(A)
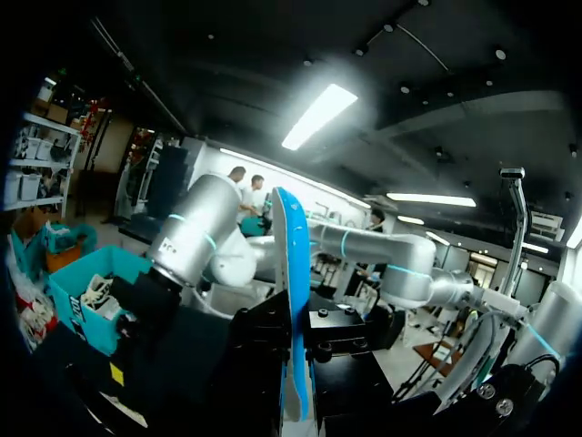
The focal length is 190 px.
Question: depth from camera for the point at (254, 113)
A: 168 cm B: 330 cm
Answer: B

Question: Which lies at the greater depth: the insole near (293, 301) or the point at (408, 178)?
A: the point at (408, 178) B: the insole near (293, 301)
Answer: A

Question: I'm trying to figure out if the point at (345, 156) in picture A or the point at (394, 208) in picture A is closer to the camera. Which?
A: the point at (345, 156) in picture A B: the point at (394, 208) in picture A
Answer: A

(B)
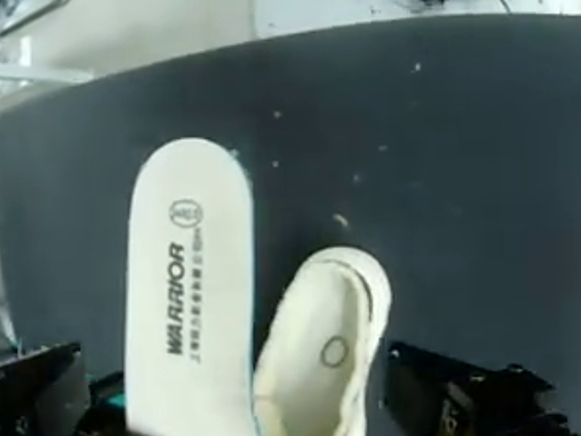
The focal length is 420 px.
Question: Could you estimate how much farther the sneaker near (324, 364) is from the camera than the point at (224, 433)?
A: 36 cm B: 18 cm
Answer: B

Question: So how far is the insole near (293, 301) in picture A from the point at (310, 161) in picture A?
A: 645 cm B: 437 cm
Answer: B

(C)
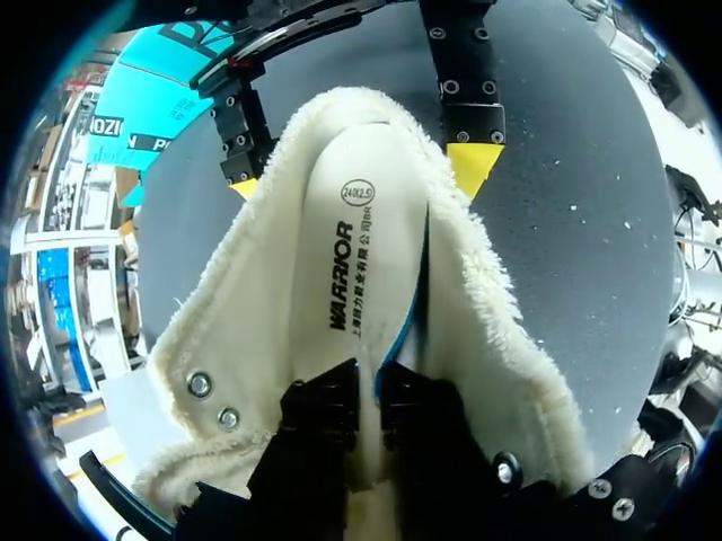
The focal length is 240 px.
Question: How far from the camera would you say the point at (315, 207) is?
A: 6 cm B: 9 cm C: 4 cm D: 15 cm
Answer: B

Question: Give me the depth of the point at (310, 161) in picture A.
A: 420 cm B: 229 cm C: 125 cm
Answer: A

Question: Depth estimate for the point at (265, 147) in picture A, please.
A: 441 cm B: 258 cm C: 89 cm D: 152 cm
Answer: A

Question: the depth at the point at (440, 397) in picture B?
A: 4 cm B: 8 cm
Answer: B

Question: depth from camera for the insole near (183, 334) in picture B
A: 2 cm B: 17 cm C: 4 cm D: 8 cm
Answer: B

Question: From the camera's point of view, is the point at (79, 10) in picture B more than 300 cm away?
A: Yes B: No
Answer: B

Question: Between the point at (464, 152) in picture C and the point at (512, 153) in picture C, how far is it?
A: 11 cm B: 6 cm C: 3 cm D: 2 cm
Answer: B

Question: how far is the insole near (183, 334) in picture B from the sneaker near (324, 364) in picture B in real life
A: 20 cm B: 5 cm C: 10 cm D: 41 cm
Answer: A

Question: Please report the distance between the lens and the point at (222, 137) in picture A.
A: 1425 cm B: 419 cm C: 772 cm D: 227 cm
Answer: B

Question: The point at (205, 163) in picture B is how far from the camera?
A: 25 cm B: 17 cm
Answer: B

